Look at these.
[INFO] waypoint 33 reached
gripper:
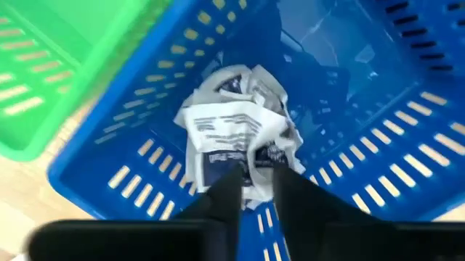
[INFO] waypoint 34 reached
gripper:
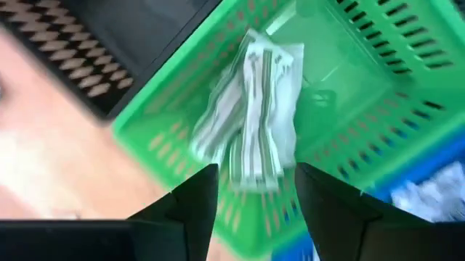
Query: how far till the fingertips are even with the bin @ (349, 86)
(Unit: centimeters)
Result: approximately 6.0 centimeters
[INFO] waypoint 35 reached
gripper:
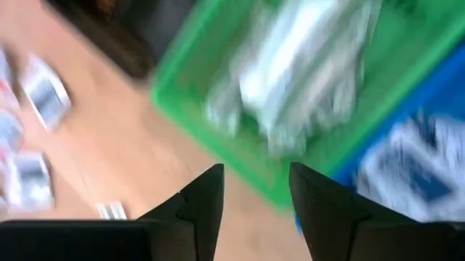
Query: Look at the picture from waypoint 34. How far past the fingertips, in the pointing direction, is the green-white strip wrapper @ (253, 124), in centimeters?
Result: approximately 3.6 centimeters
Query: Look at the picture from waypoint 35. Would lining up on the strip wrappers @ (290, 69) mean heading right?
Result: yes
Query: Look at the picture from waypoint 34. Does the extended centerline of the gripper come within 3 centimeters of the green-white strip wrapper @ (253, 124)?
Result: yes
